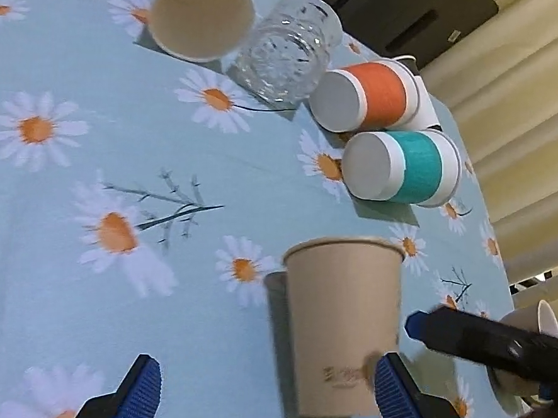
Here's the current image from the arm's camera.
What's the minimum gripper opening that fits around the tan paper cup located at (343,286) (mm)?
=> Around 55 millimetres, I'd say.
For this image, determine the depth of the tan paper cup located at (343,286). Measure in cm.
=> 18.1 centimetres, roughly.
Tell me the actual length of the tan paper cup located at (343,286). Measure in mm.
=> Roughly 87 millimetres.
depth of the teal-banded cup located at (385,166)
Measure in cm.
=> It's roughly 27.5 centimetres from the lens.
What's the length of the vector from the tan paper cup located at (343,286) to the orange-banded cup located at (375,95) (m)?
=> It comes to 0.197 metres.
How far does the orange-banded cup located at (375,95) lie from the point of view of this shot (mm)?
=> Maybe 297 millimetres.
